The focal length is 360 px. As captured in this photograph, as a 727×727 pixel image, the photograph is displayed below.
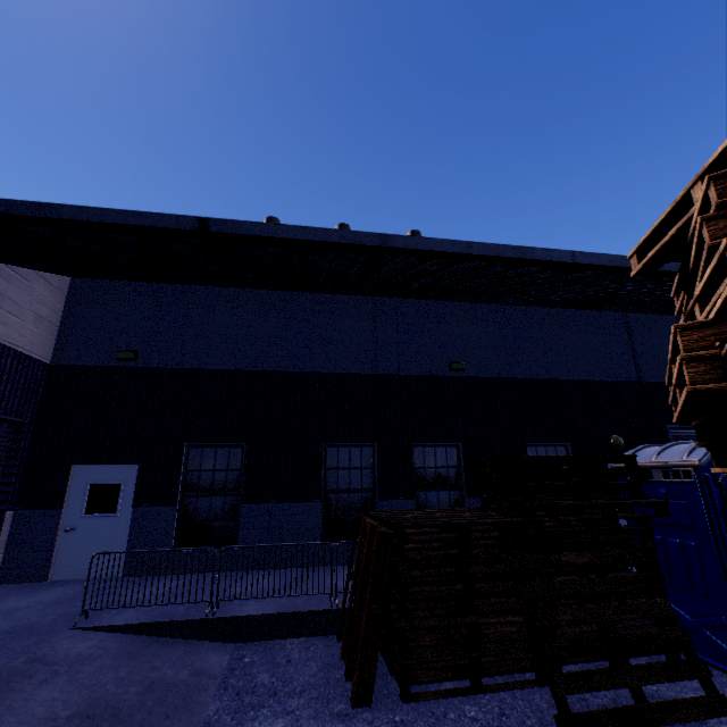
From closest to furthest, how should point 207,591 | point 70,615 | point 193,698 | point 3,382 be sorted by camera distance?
point 193,698
point 70,615
point 207,591
point 3,382

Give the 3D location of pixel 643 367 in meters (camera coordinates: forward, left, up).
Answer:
(12.30, -9.48, -0.13)

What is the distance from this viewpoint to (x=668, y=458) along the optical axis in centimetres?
562

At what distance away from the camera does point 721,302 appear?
2324 millimetres

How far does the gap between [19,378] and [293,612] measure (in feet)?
26.5

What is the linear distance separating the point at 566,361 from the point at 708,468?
23.1ft

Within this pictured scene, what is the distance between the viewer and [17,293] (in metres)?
8.23

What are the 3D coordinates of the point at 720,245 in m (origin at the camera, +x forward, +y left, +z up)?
(2.16, -2.12, 0.70)

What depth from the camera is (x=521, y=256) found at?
5074 millimetres

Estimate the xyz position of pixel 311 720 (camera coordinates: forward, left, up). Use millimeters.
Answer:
(3979, 566, -3910)

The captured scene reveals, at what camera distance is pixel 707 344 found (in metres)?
2.09

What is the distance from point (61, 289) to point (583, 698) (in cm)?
1334

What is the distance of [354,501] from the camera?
9.73 m

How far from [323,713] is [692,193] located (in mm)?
6035

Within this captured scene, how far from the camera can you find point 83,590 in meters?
7.43

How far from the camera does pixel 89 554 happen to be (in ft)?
27.6

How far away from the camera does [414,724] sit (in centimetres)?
390

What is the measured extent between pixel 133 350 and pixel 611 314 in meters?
15.2

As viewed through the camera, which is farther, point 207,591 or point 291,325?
point 291,325

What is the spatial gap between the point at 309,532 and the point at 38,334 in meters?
8.27

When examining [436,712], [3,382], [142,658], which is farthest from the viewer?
[3,382]

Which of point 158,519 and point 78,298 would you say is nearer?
point 158,519
